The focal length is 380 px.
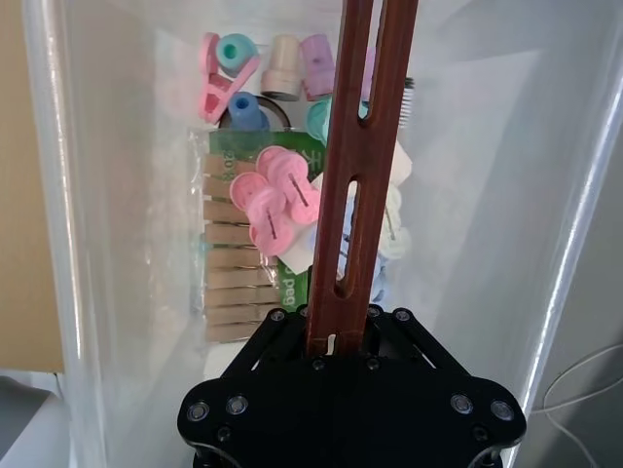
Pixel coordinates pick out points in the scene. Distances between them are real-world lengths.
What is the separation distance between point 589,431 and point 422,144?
1.437 meters

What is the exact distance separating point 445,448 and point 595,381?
1425 millimetres

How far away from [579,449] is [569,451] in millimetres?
32

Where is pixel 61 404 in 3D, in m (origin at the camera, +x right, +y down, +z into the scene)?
(-0.337, 0.231, 0.515)

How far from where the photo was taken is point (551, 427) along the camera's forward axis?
126.7 cm

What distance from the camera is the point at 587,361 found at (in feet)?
3.768

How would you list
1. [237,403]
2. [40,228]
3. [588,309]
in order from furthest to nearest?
[588,309]
[40,228]
[237,403]

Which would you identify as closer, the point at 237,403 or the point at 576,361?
the point at 237,403

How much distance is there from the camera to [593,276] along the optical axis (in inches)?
41.46

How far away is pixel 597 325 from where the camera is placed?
3.619ft

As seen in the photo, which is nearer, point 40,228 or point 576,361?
point 40,228

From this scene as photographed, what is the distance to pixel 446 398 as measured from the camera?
0.366ft

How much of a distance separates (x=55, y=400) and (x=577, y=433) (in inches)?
59.71

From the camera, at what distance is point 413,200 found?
1.162ft

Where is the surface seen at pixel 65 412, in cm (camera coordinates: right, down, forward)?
(-33.6, 24.6, 52.1)

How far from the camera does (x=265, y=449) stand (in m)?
0.098

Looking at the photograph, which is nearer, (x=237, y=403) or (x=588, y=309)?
(x=237, y=403)

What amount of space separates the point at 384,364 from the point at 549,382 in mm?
1359

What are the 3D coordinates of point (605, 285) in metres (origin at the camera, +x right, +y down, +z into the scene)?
(0.828, 0.142, 1.058)

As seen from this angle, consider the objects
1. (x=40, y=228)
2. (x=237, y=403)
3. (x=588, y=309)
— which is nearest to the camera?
(x=237, y=403)

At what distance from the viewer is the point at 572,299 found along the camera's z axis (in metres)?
1.083

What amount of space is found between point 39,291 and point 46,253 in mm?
46

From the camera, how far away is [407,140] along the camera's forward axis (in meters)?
0.339
